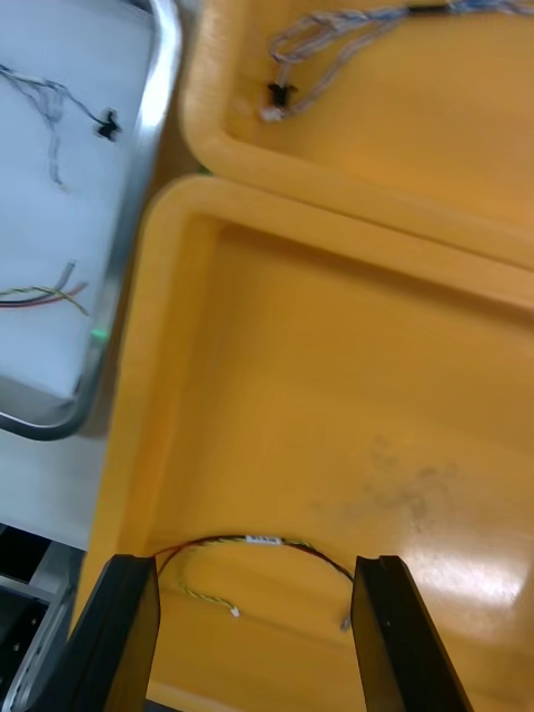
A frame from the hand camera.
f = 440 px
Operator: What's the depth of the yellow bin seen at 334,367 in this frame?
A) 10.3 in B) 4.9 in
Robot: A
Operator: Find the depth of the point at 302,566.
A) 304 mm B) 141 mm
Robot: A
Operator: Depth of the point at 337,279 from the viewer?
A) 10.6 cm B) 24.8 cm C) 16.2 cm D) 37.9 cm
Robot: B
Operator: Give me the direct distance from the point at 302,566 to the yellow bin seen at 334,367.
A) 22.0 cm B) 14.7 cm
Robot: B
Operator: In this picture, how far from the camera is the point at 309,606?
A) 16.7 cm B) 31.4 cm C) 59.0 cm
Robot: B
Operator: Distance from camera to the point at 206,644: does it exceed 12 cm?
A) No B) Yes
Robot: B
